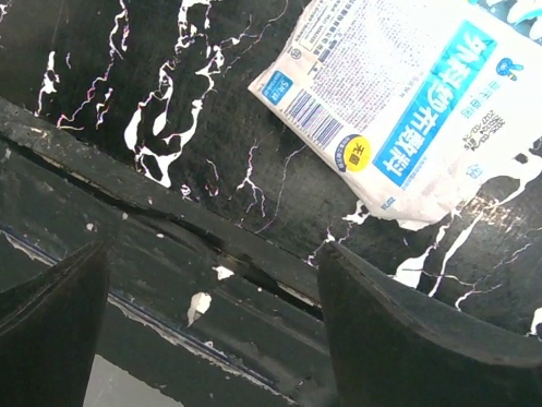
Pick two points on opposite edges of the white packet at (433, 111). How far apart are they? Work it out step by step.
True size ~ 10.7 cm
Opposite edges: (299, 21), (508, 161)
Size in the image = sqrt((508 - 299)**2 + (161 - 21)**2) = 252 px
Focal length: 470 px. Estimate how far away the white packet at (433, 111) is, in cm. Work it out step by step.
Depth = focal length * true size / size in the image = 470 * 10.7 / 252 = 20.0 cm
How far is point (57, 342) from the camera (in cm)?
10.1
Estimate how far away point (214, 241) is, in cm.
29.6
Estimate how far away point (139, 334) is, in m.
0.334
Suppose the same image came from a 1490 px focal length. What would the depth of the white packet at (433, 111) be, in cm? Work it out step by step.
Depth = focal length * true size / size in the image = 1490 * 10.7 / 252 = 63.3 cm
